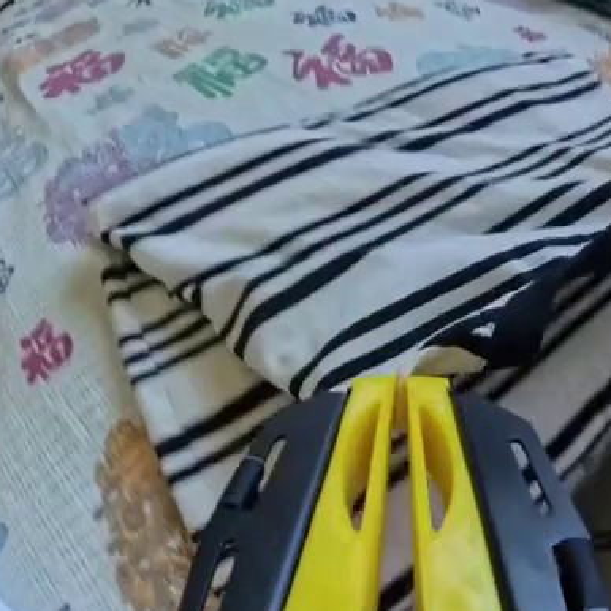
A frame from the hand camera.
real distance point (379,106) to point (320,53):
0.147 meters
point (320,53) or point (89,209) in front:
Point (89,209)
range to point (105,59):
0.620 meters
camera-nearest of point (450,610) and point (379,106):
Point (450,610)
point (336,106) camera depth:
0.468 meters
